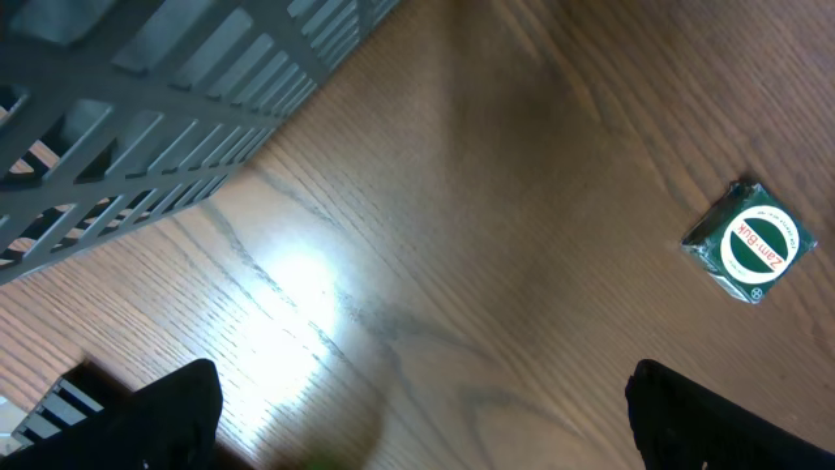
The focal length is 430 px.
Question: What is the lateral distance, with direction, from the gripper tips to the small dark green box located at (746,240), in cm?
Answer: 23.2 centimetres to the right.

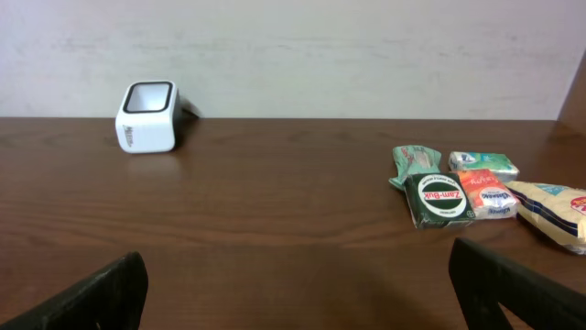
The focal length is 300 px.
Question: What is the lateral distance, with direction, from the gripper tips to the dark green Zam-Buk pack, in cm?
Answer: 16.9 centimetres to the right.

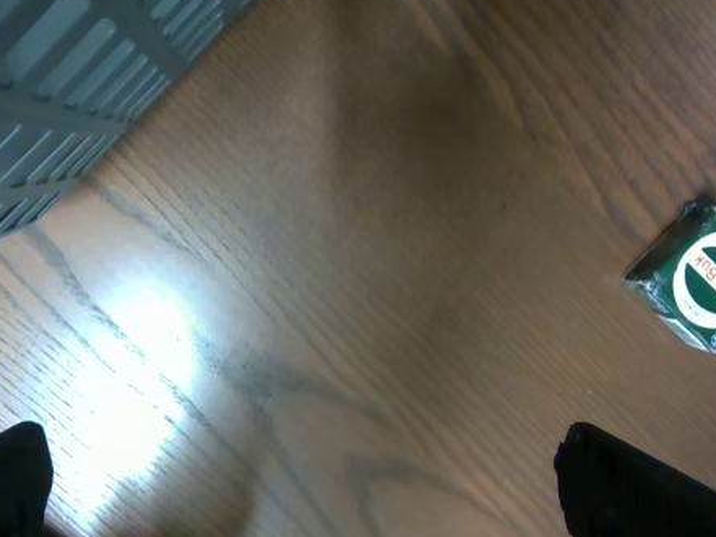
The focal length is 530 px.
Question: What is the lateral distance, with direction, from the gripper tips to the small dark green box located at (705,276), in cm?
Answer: 23.2 centimetres to the right.

